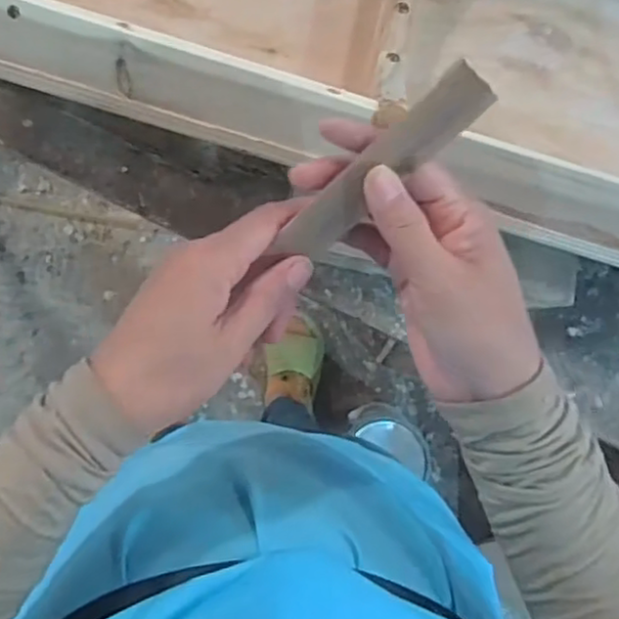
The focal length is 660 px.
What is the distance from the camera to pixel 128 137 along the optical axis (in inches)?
18.63

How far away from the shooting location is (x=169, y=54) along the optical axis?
14.70 inches

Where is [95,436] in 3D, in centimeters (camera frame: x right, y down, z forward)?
(-9.0, 5.1, 27.8)

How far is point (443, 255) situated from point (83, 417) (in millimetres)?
165

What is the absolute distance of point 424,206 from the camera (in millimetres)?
295

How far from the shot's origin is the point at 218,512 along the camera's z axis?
1.154ft

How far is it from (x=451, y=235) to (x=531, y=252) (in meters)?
0.199

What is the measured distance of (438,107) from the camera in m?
0.267

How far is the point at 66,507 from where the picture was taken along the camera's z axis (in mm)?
286

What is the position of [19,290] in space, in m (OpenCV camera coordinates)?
(-0.572, -0.043, 1.265)

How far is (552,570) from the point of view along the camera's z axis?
1.068ft

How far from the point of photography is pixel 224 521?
349 millimetres

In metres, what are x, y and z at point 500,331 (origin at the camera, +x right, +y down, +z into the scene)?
(0.079, 0.007, 0.287)

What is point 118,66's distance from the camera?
0.370 metres
